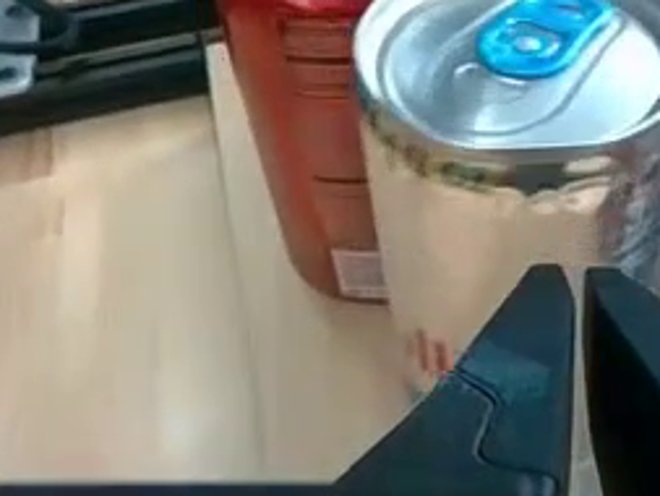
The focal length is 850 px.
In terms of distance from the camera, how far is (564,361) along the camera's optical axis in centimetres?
7.6

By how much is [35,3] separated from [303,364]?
0.882 ft

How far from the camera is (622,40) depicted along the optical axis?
0.392 ft

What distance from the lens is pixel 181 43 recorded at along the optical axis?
16.57 inches

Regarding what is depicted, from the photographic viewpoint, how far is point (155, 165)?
0.390m

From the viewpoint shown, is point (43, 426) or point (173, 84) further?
point (173, 84)

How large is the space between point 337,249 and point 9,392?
0.147 meters

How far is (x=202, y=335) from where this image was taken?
0.325m

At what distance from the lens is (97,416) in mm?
309

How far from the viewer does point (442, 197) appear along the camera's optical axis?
0.387ft

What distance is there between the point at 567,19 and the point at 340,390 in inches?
5.78

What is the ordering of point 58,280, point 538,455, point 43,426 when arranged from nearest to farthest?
point 538,455
point 43,426
point 58,280

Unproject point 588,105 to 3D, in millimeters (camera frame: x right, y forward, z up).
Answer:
(35, 111, 19)

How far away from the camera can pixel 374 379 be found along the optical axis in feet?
0.806

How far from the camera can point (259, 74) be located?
201mm

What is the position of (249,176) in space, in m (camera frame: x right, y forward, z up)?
(-0.027, 0.309, 0.026)

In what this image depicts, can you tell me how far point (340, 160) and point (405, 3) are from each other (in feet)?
0.261

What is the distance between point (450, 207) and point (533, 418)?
0.056 m

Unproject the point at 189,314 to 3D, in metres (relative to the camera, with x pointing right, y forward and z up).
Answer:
(-0.049, 0.331, -0.023)

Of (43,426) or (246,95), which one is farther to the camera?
(43,426)

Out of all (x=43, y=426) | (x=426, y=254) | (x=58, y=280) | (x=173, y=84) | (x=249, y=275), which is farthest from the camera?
(x=173, y=84)

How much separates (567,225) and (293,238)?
0.141m

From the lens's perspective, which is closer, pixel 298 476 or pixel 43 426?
pixel 298 476
